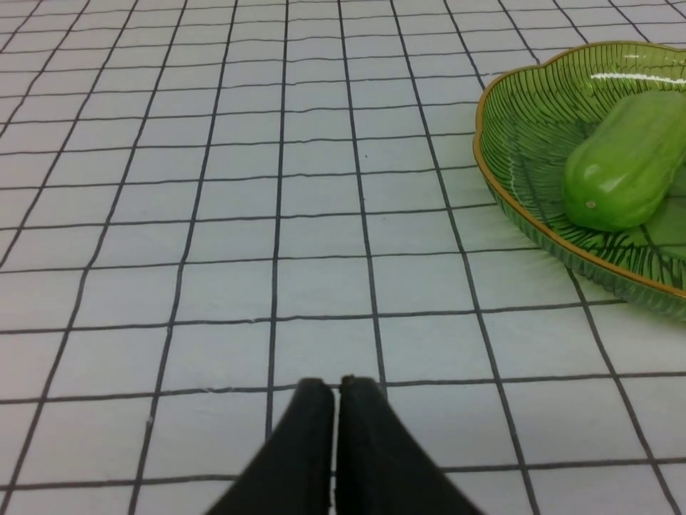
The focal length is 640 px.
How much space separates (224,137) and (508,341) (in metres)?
0.232

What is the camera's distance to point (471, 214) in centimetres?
35.4

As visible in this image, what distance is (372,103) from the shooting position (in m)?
0.451

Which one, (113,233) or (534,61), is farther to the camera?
(534,61)

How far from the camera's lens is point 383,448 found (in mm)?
88

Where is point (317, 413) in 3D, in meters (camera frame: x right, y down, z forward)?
(-0.004, 0.024, 0.099)

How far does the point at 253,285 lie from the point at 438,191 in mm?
125

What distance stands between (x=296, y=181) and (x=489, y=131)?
11.4cm

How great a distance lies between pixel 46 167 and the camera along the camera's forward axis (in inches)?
15.57

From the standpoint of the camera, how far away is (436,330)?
11.45 inches

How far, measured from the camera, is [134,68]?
494 millimetres

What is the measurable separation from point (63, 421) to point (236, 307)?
3.47 inches

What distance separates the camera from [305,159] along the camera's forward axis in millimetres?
400

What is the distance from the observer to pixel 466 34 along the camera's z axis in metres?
0.531

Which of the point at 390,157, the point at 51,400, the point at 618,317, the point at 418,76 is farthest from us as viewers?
the point at 418,76

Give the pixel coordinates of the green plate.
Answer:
(505, 192)

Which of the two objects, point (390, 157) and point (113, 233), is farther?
point (390, 157)

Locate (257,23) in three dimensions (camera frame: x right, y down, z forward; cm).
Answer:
(-7.3, -19.9, 55.3)
